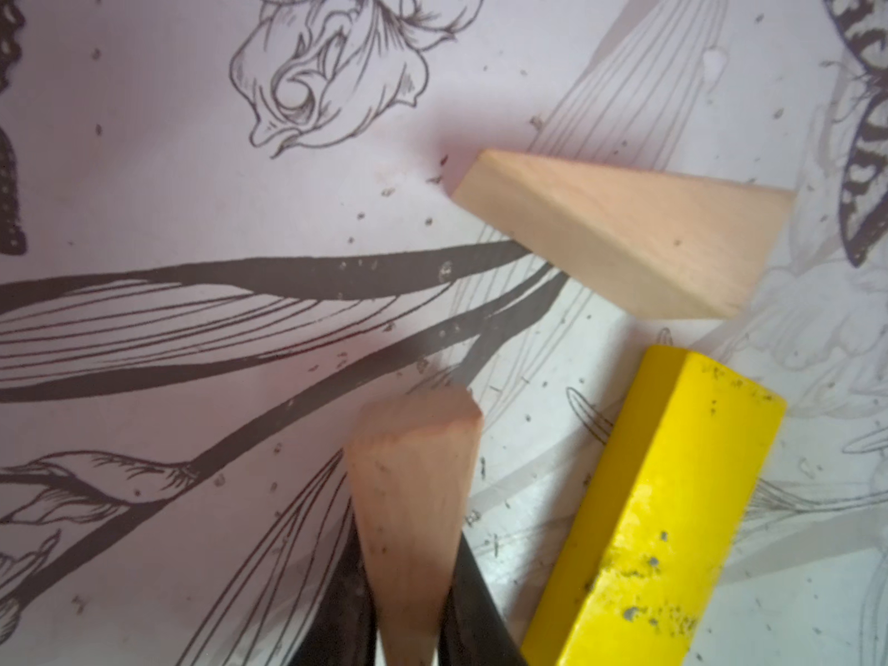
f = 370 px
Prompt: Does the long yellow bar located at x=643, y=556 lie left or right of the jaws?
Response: Right.

